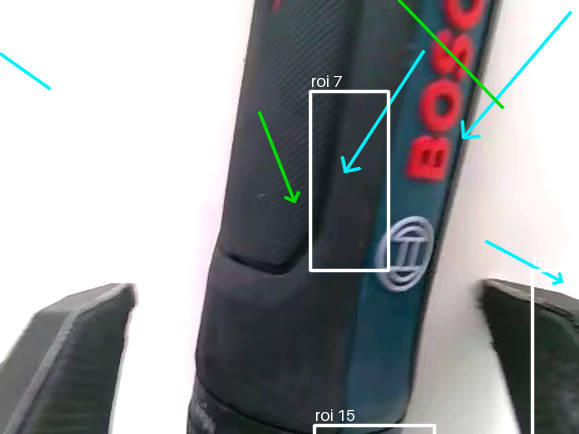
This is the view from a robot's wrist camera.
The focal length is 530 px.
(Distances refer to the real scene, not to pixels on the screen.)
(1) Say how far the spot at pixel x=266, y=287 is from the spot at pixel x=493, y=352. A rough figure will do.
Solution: 2 inches
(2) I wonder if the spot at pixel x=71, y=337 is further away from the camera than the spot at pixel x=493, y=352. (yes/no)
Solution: no
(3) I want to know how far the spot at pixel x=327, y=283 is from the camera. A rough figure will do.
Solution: 3 inches
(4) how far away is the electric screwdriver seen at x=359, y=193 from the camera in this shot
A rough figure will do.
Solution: 3 inches
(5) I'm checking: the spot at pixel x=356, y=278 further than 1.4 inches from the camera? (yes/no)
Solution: yes
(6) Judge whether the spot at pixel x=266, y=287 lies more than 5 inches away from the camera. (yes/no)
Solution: no
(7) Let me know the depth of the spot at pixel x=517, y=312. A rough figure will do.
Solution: 3 inches
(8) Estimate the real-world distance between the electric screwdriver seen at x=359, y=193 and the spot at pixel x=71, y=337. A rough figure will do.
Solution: 2 inches
